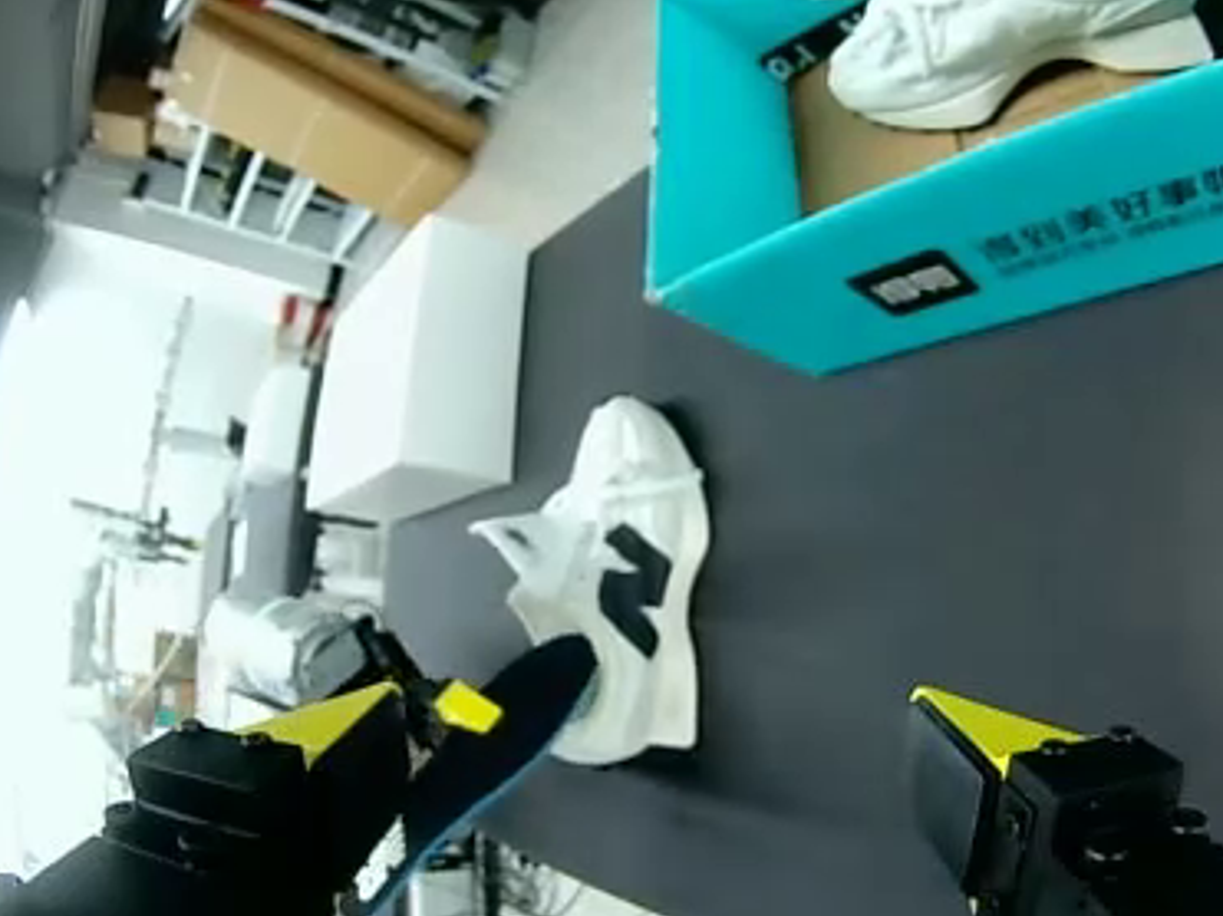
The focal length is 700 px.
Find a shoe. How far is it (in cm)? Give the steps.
Pixel: (608, 558)
Opposite edges: (521, 621), (703, 554)
Size in the image = √((703 − 521)² + (621 − 554)²) = 194 px
Real size ≈ 14.6 cm
Depth = focal length × real size ÷ size in the image = 700 × 14.6 ÷ 194 = 52.7 cm
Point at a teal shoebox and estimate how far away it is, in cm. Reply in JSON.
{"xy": [1112, 202], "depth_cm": 24.8}
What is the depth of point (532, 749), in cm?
40.5
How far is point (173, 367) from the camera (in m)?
3.535
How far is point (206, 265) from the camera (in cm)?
411.5
